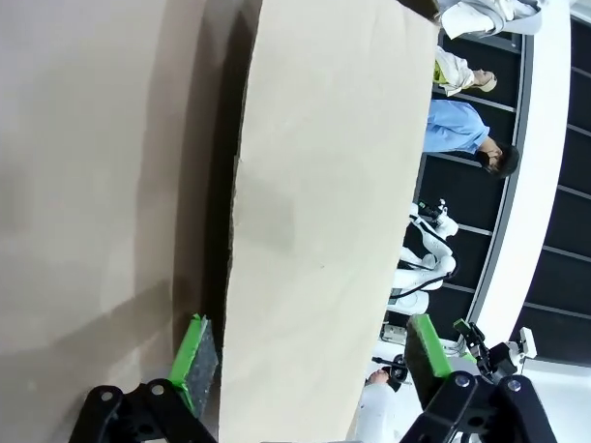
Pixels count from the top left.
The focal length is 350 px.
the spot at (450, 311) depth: 476 cm
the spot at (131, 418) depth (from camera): 9 cm
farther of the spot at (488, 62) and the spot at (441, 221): the spot at (488, 62)
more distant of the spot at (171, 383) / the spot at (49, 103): the spot at (171, 383)
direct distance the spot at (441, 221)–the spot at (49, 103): 253 cm
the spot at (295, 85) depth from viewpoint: 14 cm
